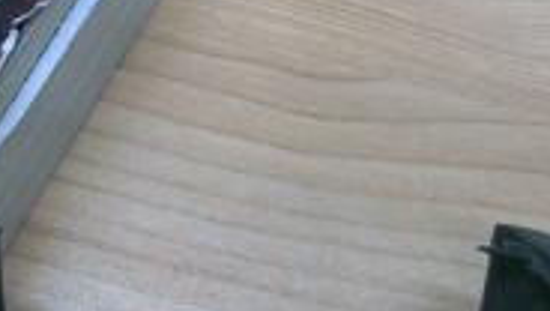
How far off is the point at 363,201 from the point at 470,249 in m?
0.020

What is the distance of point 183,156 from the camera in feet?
0.398

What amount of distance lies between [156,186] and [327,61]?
4.6 centimetres

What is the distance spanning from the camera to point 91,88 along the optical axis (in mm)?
122

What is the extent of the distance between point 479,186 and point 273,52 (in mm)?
48

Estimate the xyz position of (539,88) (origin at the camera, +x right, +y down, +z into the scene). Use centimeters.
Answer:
(5.2, -1.3, 14.0)

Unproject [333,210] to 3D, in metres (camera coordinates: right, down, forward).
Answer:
(0.010, 0.010, 0.118)

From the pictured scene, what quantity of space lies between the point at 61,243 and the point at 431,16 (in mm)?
93

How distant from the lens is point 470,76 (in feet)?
0.460

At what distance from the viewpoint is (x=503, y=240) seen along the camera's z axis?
0.090m

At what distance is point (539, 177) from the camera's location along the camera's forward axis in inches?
5.01

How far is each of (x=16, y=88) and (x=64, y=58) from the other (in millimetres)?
11

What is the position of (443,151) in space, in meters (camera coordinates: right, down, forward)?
(0.031, 0.000, 0.129)

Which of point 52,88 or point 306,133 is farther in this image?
point 306,133

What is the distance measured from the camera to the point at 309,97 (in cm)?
13.3

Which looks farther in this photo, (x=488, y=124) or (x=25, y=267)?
(x=488, y=124)

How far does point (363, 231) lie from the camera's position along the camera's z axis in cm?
11.7

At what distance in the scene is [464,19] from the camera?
14.9cm

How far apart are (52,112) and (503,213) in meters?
0.082

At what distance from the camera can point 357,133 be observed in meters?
0.129

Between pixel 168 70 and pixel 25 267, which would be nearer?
pixel 25 267
